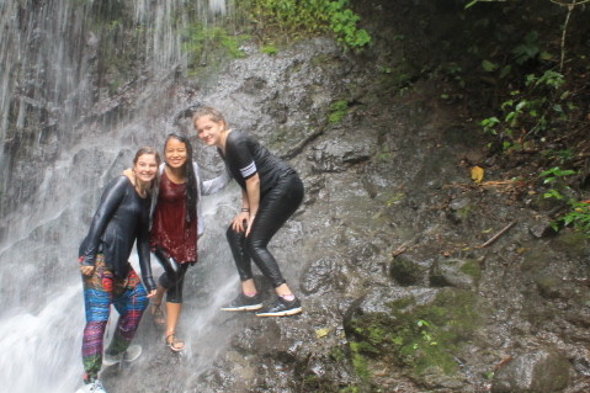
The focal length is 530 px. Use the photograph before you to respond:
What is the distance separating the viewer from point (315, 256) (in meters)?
4.87

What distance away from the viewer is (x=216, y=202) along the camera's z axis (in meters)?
6.05

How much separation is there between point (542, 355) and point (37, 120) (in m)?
5.95

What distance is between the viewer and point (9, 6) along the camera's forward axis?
6.58 meters

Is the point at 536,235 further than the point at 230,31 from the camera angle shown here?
No

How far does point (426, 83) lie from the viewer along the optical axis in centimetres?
626

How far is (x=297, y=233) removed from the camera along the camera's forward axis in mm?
5267

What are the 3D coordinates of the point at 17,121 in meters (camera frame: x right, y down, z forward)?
(-3.37, -0.92, 6.38)

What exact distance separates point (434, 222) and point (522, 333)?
143 centimetres

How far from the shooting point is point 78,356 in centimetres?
469

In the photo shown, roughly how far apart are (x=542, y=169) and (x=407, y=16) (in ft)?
9.76

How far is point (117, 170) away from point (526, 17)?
15.9 feet

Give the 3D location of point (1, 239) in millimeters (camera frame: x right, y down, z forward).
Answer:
(-3339, 486, 6063)

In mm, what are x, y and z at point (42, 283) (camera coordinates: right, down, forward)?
(-2627, 903, 5578)

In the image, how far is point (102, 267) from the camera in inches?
148

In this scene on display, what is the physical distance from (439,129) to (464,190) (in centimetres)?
103

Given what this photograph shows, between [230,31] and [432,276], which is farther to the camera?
[230,31]

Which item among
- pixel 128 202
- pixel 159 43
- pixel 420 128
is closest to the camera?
pixel 128 202

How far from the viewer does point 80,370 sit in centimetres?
463

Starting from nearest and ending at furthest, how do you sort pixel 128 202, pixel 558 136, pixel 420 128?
pixel 128 202 < pixel 558 136 < pixel 420 128

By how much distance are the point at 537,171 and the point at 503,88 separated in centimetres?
124

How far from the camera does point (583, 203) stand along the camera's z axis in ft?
13.1
